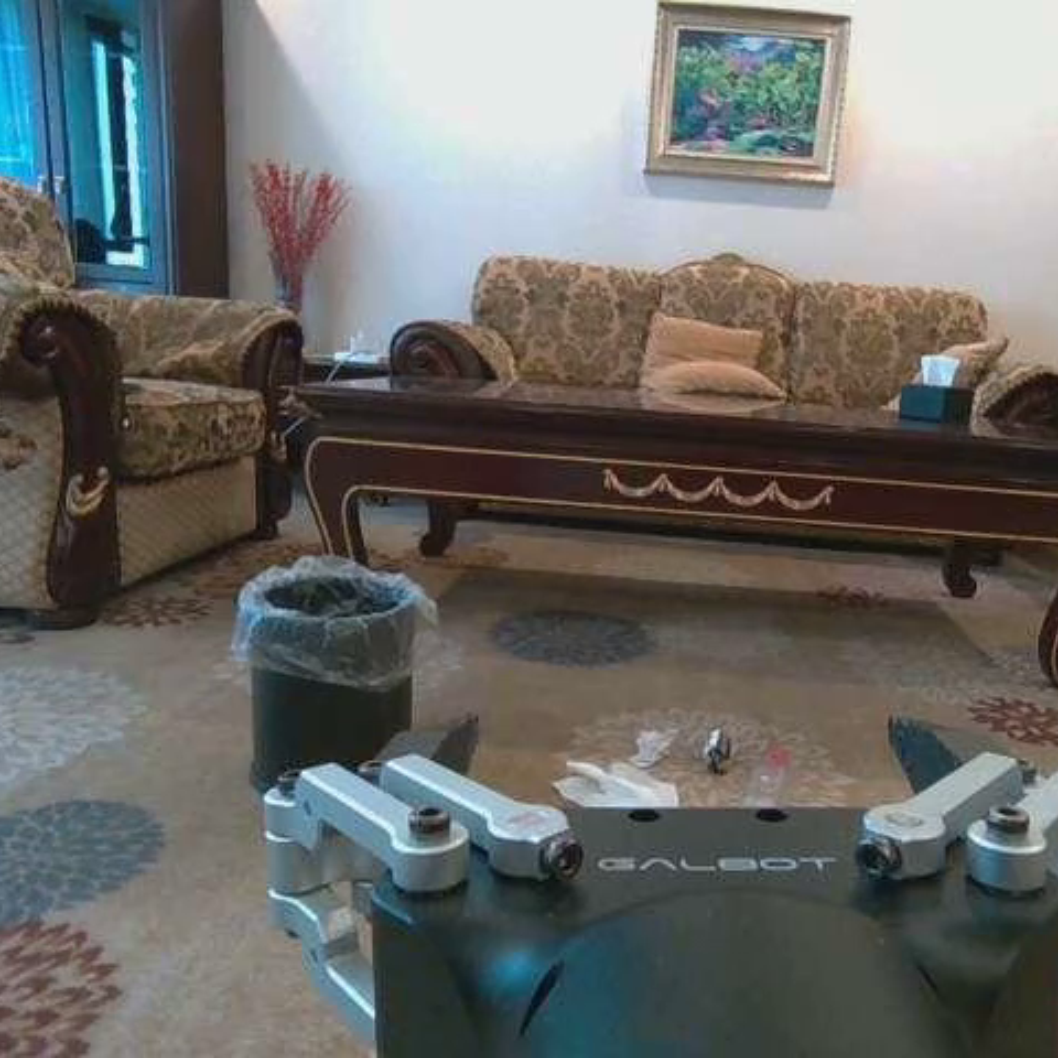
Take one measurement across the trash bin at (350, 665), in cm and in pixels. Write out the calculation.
Physical size ≈ 20.1 cm
Edge pixels: (253, 678), (412, 657)
Size in pixels = √((412 − 253)² + (678 − 657)²) = 160 px
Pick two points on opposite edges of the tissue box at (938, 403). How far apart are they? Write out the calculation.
Physical size ≈ 15.9 cm
Edge pixels: (899, 400), (970, 407)
Size in pixels = √((970 − 899)² + (407 − 400)²) = 71 px
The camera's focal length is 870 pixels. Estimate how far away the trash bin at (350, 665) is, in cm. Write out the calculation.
Distance = focal length × physical size ÷ size in pixels = 870 × 20.1 ÷ 160 = 109.3 cm
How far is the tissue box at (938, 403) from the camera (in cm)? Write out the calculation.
Distance = focal length × physical size ÷ size in pixels = 870 × 15.9 ÷ 71 = 194.8 cm
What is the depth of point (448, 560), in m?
2.456
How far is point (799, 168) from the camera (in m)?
3.603
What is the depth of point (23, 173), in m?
3.355
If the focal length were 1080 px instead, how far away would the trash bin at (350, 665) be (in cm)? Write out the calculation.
Distance = focal length × physical size ÷ size in pixels = 1080 × 20.1 ÷ 160 = 135.7 cm
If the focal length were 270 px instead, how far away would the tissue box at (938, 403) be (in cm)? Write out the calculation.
Distance = focal length × physical size ÷ size in pixels = 270 × 15.9 ÷ 71 = 60.5 cm
